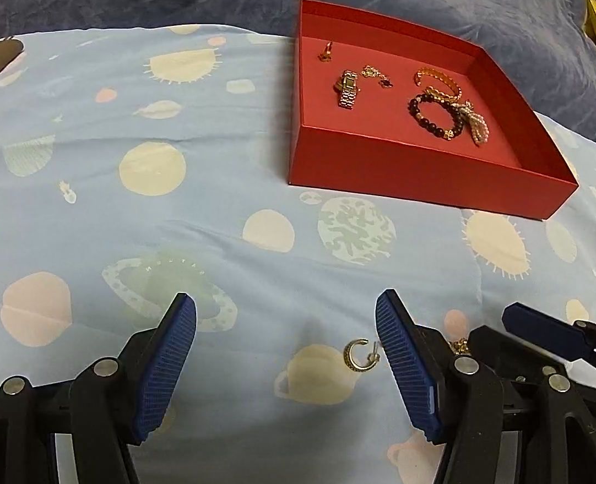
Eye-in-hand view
- pixel 319,263 distance from viewpoint (m): 0.190
- pixel 282,450 camera range (m): 0.134
- dist pixel 282,450 to pixel 319,263 (m): 0.102
- pixel 76,335 / pixel 257,96 distance (m): 0.221
- shallower of pixel 76,335 and pixel 502,200: pixel 76,335
- closer one (pixel 75,223, pixel 257,96): pixel 75,223
- pixel 437,71 z-depth (m): 0.341
- measured distance pixel 502,200 to pixel 75,223 (m): 0.295
